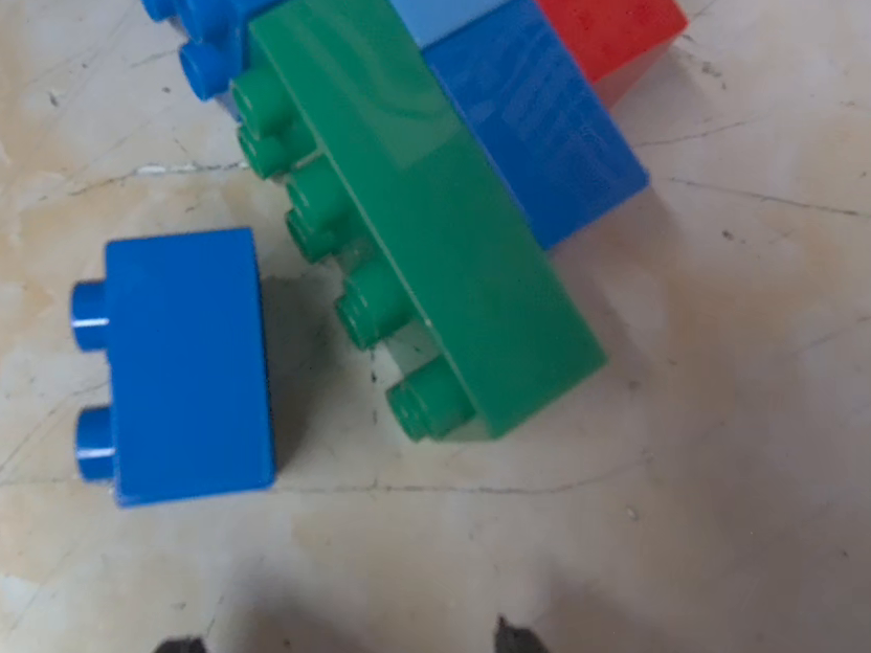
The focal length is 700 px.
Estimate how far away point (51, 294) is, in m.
0.12
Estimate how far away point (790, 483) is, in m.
0.13
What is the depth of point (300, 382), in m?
0.12
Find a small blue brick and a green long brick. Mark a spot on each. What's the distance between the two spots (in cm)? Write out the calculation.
Small blue brick: at (525, 99), depth ≈ 10.3 cm
Green long brick: at (350, 121), depth ≈ 9.9 cm
Difference in the image plane ≈ 2.6 cm
Depth difference = 10.3 - 9.9 = 0.4 cm
Straight-line distance = √(difference in the image plane² + depth difference²) = √(2.6² + 0.4²) = 2.6 cm
